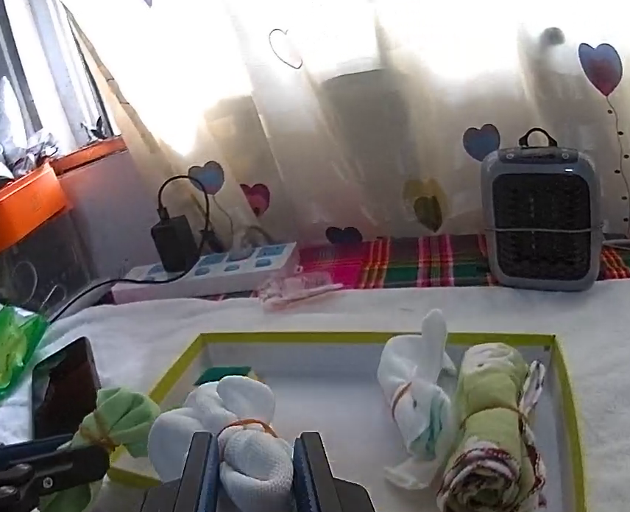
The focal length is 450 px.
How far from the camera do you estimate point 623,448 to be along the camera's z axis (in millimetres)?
212

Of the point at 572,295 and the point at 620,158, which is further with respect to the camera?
the point at 620,158

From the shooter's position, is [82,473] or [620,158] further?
[620,158]

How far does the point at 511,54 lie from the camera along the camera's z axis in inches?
17.05

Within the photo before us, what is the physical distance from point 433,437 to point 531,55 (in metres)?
0.430

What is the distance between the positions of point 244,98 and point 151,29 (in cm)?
15.4

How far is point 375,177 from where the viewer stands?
556mm

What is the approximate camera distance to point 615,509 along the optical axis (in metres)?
0.177

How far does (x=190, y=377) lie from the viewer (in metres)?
0.338

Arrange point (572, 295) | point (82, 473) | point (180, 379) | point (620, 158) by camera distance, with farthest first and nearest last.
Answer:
point (620, 158), point (572, 295), point (180, 379), point (82, 473)

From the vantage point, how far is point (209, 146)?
21.90 inches

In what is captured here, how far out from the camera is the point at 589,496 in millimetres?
191

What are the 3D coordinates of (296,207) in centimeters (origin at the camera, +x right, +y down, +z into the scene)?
(-2.2, -6.3, 58.6)

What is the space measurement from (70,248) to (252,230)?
33.0 centimetres

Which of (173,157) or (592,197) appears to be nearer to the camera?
(592,197)

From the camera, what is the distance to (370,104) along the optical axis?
20.50 inches

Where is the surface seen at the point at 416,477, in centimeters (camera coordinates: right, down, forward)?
(5.7, 11.5, 21.7)

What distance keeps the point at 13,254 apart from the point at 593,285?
0.734 metres

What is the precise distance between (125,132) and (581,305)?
588 mm

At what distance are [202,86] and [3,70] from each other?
1.267 ft

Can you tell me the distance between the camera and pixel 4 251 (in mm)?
529

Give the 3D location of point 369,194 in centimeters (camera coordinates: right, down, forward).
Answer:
(6.8, -7.8, 56.2)

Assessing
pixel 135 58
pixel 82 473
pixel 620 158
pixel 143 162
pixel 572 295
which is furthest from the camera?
pixel 143 162
